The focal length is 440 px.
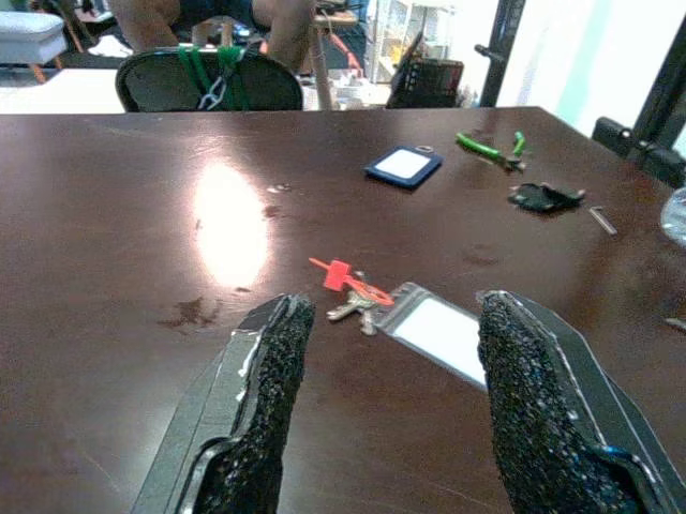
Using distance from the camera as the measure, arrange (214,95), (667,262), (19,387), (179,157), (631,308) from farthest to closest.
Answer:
(214,95), (179,157), (667,262), (631,308), (19,387)

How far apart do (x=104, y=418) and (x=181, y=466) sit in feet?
0.83

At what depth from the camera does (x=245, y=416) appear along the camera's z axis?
0.07m

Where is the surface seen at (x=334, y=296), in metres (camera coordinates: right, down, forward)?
(-0.012, 0.034, 0.366)

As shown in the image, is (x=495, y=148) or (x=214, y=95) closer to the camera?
(x=495, y=148)

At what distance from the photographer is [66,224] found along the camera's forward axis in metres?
0.44

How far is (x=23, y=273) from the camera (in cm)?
37.4

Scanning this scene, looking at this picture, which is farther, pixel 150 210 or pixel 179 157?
pixel 179 157

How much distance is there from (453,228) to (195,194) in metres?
0.29

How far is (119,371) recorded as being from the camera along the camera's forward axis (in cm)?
29.7

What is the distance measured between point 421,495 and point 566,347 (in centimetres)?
19.8

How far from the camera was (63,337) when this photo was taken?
1.046ft

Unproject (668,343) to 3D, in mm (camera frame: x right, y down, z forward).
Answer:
(249, 69, 340)

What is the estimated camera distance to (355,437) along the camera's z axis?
0.869 ft

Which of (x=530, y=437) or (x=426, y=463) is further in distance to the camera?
(x=426, y=463)

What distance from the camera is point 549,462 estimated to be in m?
0.07

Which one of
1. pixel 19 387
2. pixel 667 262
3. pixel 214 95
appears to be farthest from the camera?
pixel 214 95

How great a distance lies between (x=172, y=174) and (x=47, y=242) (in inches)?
6.62

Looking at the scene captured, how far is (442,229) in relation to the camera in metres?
0.46

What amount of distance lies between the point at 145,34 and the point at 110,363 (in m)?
1.06

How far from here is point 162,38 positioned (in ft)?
3.64

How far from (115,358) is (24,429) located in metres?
0.06

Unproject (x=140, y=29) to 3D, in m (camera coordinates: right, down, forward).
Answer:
(-0.515, -0.559, 1.075)
